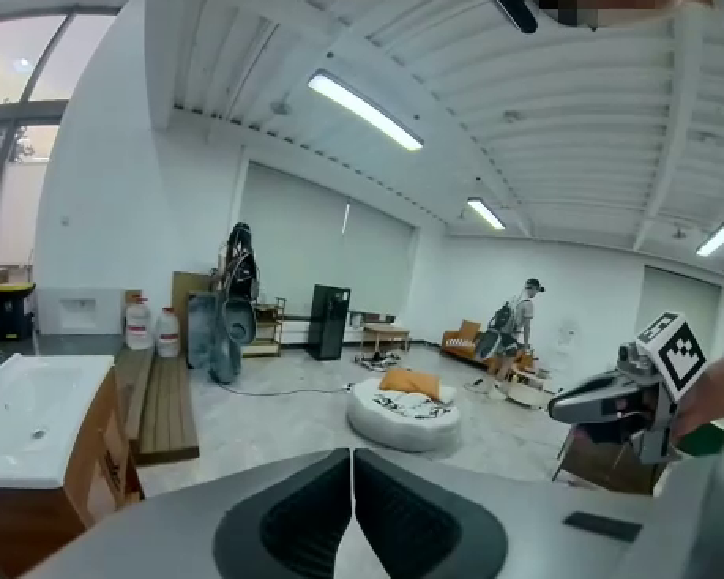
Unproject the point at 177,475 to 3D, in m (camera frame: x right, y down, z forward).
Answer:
(-0.999, 0.955, 0.810)

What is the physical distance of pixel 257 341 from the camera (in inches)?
118.36

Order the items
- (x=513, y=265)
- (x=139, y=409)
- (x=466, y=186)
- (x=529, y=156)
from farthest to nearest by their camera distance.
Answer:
(x=513, y=265) > (x=466, y=186) > (x=529, y=156) > (x=139, y=409)

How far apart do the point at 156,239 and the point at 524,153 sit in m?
4.232

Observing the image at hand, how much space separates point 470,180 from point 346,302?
2.558 metres

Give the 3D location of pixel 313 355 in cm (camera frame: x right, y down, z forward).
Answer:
(-72.3, 96.7, 334.1)

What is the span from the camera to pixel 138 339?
1798 millimetres

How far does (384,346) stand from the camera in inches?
175.89

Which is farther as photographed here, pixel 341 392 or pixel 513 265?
pixel 513 265

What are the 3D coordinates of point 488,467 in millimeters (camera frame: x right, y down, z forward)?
(978, 1286, 1349)

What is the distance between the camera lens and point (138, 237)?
81.77 inches

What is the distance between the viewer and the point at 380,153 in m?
3.195

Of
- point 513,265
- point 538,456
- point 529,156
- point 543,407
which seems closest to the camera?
point 538,456

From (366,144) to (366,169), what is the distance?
74.0 centimetres

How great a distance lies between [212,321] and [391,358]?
257.0 centimetres

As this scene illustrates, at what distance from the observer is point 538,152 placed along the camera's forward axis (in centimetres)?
219.5

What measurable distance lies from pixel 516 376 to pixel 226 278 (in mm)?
4357

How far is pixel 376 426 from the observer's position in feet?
4.992

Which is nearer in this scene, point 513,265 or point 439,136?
point 439,136

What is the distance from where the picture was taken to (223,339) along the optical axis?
1974mm

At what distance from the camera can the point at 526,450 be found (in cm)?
159.8

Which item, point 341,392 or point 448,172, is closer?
point 341,392

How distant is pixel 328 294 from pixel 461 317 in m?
3.419
